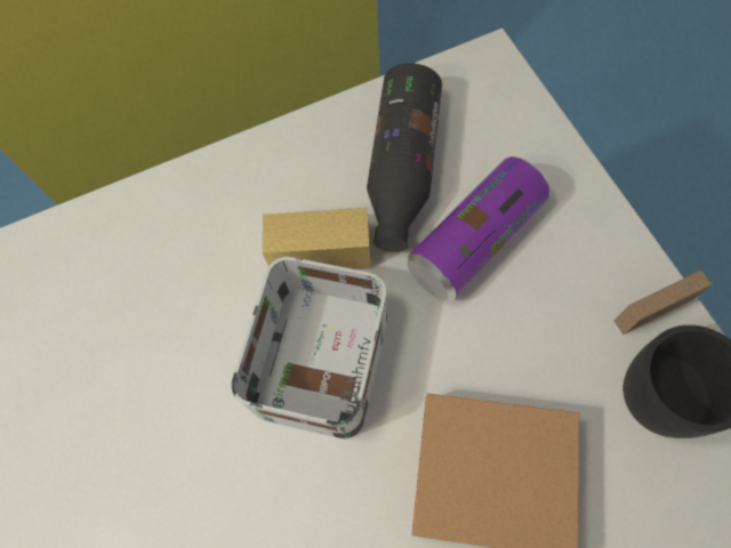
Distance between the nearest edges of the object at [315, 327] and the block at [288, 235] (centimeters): 1.4
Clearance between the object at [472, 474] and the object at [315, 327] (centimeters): 4.4
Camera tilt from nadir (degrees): 23
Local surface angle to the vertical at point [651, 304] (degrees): 90
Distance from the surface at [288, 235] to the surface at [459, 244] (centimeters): 14.1
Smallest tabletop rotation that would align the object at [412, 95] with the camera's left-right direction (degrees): 82
